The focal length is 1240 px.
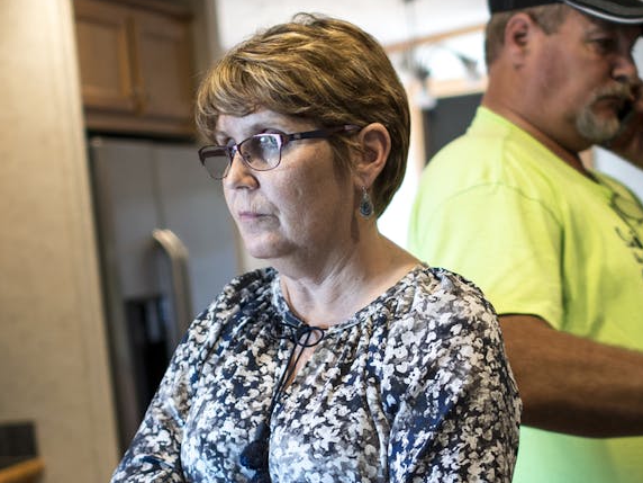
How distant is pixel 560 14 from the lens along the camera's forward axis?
1792 mm

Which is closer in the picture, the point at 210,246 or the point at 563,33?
the point at 563,33

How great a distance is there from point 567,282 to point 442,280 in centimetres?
45

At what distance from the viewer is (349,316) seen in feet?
4.02

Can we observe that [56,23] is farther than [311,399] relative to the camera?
Yes

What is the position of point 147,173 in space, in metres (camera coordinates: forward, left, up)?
(3.72, 0.51, 0.20)

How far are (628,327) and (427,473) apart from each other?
62cm

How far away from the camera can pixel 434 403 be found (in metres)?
1.09

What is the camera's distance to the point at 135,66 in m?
3.90

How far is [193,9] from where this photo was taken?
4336 mm

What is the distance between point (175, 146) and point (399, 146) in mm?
2736

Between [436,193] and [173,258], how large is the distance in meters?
2.11

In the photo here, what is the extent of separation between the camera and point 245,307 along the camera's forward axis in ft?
4.28

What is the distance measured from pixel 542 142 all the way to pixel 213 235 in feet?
7.80

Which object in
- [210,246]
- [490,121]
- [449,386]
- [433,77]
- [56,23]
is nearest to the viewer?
[449,386]

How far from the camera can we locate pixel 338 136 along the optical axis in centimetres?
124

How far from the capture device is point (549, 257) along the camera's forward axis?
1.52 meters

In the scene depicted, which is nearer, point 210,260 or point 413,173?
point 210,260

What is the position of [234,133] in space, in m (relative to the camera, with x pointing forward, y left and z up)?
(1.24, 0.09, 0.11)

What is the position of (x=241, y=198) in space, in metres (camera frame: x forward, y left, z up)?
(1.22, 0.08, 0.04)

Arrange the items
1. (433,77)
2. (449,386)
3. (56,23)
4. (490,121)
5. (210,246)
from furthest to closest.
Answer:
(433,77)
(210,246)
(56,23)
(490,121)
(449,386)

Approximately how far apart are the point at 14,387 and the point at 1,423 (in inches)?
4.7

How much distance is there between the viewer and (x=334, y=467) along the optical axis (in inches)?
44.6
